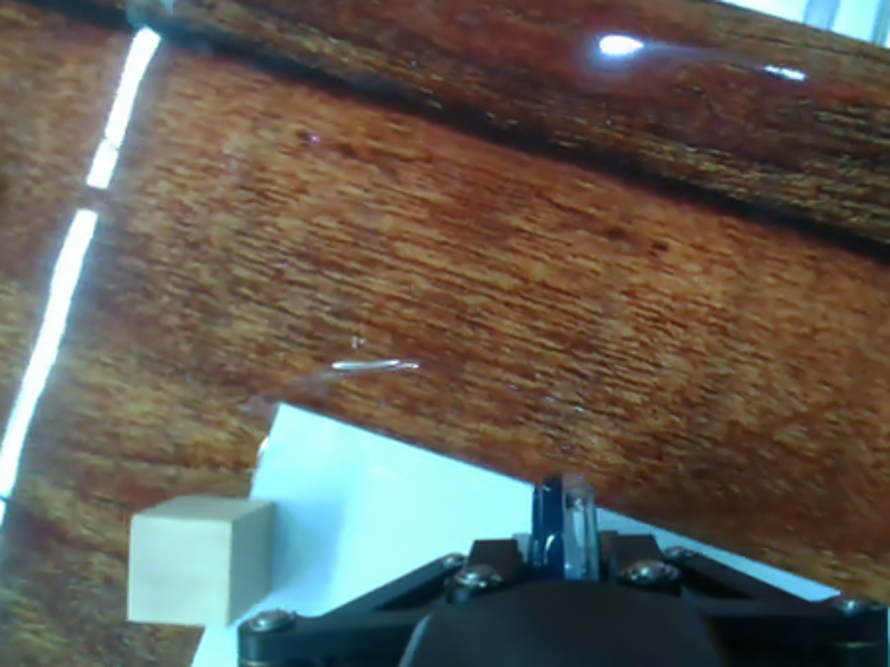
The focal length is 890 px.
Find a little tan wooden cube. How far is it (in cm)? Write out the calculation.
Location: (201, 538)
Endpoints: (129, 557), (268, 564)
Apparent size = √((268 - 129)² + (564 - 557)²) = 139 px
Physical size ≈ 3.8 cm
Depth = focal length · physical size / apparent size = 890 · 3.8 / 139 = 24.3 cm
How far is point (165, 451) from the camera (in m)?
0.28
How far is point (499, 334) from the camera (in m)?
0.28
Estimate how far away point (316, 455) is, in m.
0.28
